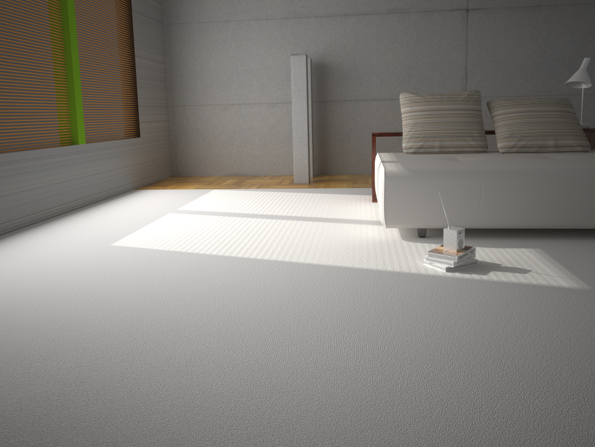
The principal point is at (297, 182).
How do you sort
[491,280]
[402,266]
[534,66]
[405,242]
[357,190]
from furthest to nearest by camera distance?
[534,66]
[357,190]
[405,242]
[402,266]
[491,280]

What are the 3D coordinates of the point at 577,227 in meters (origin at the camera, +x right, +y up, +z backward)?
(1.96, -0.32, -3.60)

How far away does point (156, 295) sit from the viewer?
107 inches

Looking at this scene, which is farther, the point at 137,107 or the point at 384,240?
the point at 137,107

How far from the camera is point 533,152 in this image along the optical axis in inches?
184

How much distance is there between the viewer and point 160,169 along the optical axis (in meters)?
7.57

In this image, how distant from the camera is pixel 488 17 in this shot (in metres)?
7.18

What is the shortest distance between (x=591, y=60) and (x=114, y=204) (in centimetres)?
654

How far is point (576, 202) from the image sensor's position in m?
3.55

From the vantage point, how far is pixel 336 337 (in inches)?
85.1

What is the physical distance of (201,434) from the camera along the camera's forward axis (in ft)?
5.00

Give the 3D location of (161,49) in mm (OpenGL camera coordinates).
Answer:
(-2029, 1988, -7680)

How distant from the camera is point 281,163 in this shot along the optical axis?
25.7 feet

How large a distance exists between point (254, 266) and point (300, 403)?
1.54 m

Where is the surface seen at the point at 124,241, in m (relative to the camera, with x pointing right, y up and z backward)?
(-1.32, -0.45, -3.91)

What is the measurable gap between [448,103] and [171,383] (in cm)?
397

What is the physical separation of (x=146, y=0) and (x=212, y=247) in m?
4.81

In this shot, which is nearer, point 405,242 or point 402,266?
point 402,266

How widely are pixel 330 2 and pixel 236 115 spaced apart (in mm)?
2141

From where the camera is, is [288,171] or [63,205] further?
[288,171]

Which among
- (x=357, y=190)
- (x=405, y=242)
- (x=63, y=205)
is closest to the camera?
(x=405, y=242)

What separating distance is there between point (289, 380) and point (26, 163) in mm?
3720

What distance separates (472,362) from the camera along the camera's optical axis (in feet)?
6.29
